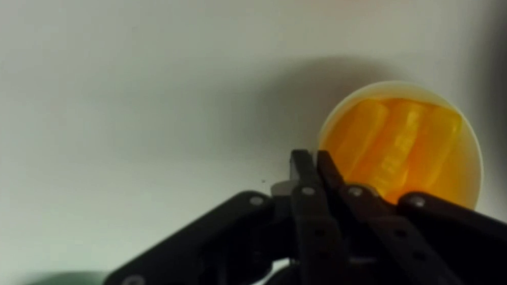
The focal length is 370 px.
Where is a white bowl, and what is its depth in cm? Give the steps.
Position in the image: (395, 89)
Opposite edges: (319, 136), (479, 148)
Size in pixels = √((479 − 319)² + (148 − 136)²) = 160 px
Real size ≈ 7.2 cm
Depth = focal length × real size ÷ size in pixels = 370 × 7.2 ÷ 160 = 16.6 cm
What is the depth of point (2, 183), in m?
0.212
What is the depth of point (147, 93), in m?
0.201
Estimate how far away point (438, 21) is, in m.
0.190
